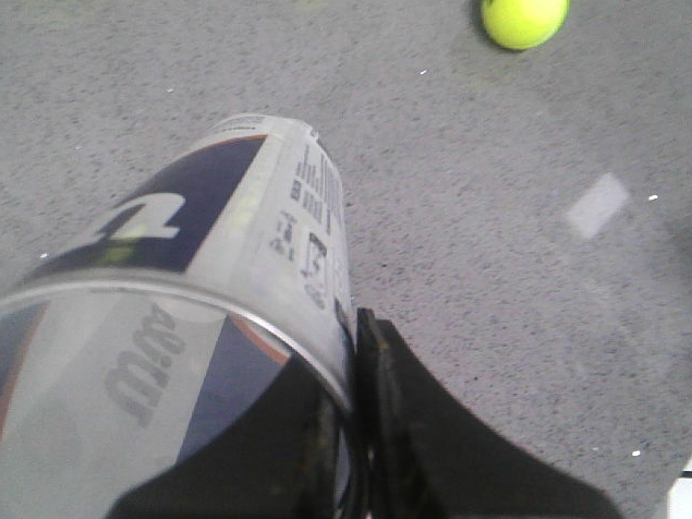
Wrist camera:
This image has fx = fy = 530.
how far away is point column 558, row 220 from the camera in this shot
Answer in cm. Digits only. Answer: 41.1
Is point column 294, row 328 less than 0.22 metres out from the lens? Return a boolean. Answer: True
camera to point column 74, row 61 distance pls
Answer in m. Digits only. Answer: 0.354
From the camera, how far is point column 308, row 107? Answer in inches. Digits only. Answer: 15.2
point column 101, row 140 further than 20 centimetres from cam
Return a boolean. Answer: True
